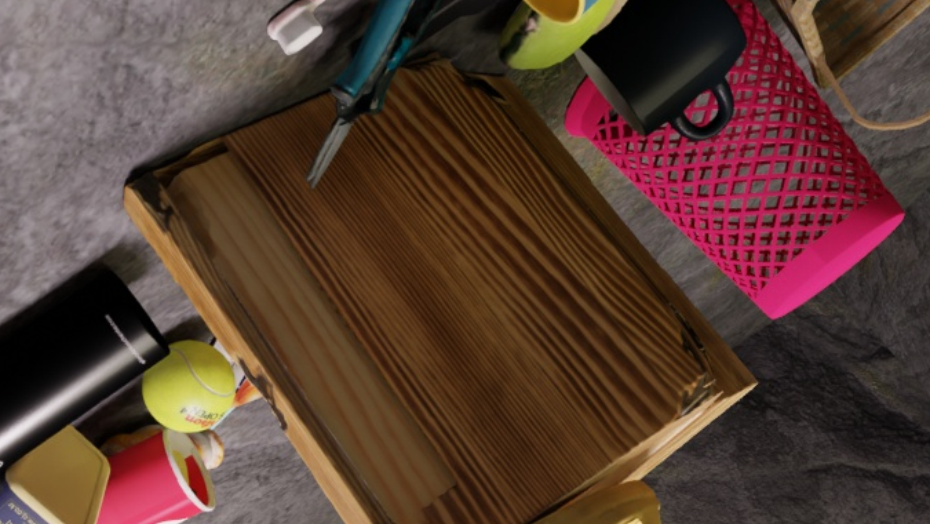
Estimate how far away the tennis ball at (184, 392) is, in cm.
89.7
